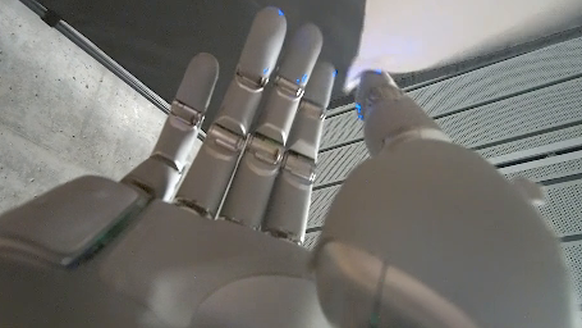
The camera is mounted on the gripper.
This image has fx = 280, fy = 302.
Please determine whether point [564, 57] is closer to the camera than point [123, 144].

No.

Tell me which of point [102, 71] and point [576, 60] is more distant from the lens.

It's point [576, 60].

Depth to point [564, 86], please.

About 1.29 m.

Tell me how far into the scene point [499, 142] sits, measured from the camera.

It's 1.36 m away.

